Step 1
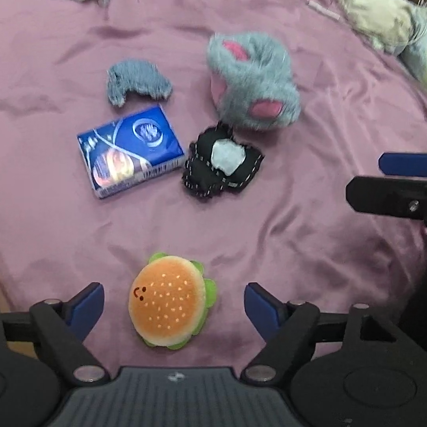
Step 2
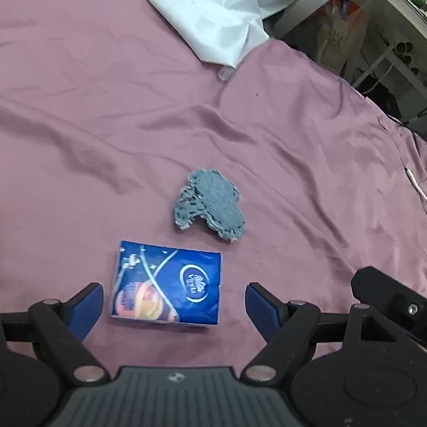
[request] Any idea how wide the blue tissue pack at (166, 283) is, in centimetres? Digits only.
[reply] 6.9
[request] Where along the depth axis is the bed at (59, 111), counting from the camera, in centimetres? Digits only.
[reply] 23.8
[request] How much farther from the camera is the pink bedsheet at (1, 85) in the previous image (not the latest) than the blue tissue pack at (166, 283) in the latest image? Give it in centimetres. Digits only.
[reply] 5.3
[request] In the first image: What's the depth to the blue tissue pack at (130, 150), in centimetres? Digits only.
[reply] 20.7
